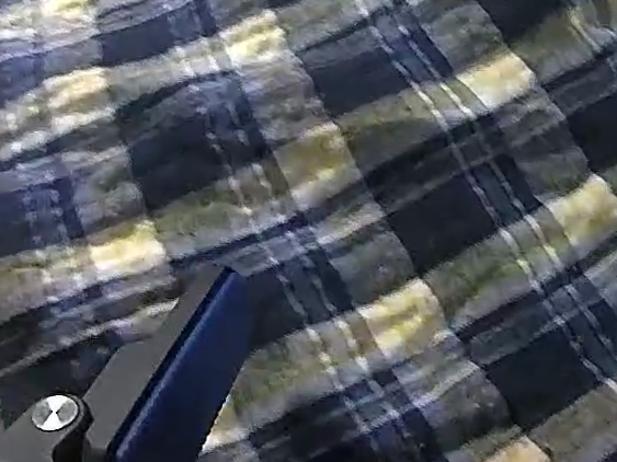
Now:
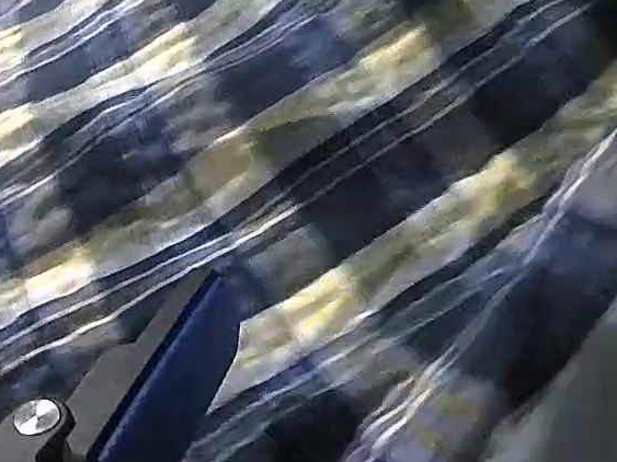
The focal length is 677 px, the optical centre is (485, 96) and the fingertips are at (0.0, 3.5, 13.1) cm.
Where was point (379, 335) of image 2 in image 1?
[462, 356]
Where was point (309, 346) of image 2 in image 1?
[391, 358]
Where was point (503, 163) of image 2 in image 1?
[598, 187]
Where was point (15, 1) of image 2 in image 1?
out of view
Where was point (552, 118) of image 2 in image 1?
out of view
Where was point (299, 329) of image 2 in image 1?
[381, 338]
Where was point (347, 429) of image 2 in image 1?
[430, 453]
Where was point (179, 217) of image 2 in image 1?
[260, 205]
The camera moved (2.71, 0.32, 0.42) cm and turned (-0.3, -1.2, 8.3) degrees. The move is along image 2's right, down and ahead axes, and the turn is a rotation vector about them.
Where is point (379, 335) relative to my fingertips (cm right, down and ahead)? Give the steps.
In image 1: (462, 356)
Lens distortion: large, but it mostly cancels out here
Without the rotation = (462, 356) rotated by (0.3, 1.2, -8.3) degrees = (514, 352)
Parallax in x = 514 - 379 = 135 px
Pixels from centre = 514 - 485 = 29 px
Depth = (focal length * move right - pixels from centre * move ahead) / parallax = (677 * 2.71 - 29 * 0.42) / 135 = (1834.67 - 12.18) / 135 = 1822.49 / 135 = 13.5 cm
Right of the camera ~ -2.2 cm
Down from the camera ~ 5.0 cm
Offset = (right, down, depth) - fingertips = (-2.2, 5.0, 13.5) - (0.0, 3.5, 13.1) = (-2.2, 1.5, 0.4) cm
Between the fingers? maybe
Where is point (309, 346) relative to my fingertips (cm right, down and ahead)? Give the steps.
In image 1: (391, 358)
Lens distortion: large, but it mostly cancels out here
Without the rotation = (391, 358) rotated by (0.3, 1.2, -8.3) degrees = (444, 363)
Parallax in x = 444 - 309 = 135 px
Pixels from centre = 444 - 485 = -41 px
Depth = (focal length * move right - pixels from centre * move ahead) / parallax = (677 * 2.71 - (-41) * 0.42) / 135 = (1834.67 - (-17.22)) / 135 = 1851.89 / 135 = 13.7 cm
Right of the camera ~ -3.8 cm
Down from the camera ~ 5.5 cm
Offset = (right, down, depth) - fingertips = (-3.8, 5.5, 13.7) - (0.0, 3.5, 13.1) = (-3.8, 2.0, 0.6) cm
Between the fingers? no
